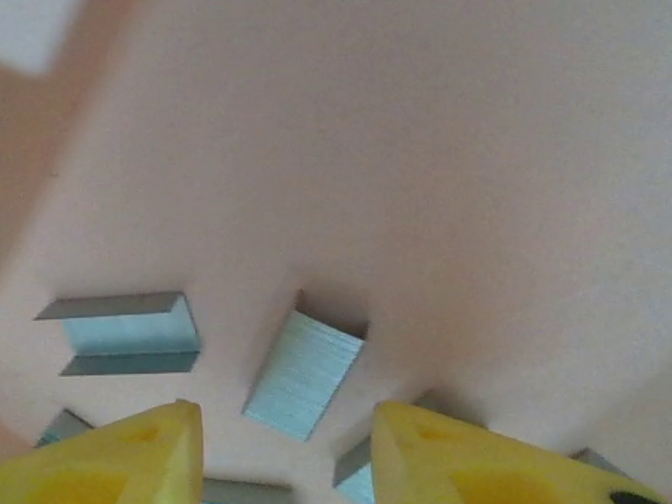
**Camera distance of the tray near (477, 76), in centimetres?**
7.4 centimetres

**How far from the camera would you say point (76, 120) is, in centimetres?**
8.3 centimetres

**Q: distance between the tray near (477, 76) and point (550, 288), in centimetres?**
3.3 centimetres

**How far off is point (560, 376) from whoever took this picture, in centimetres?**
9.6 centimetres

**What distance is there between point (76, 120) and point (179, 61), in centimetres?**
1.9 centimetres

**Checking: how far is point (303, 53) from my camera right now, in centimetres?**
7.5 centimetres

**does the camera sit more than 4.7 centimetres from point (179, 61)
Answer yes or no.**
yes

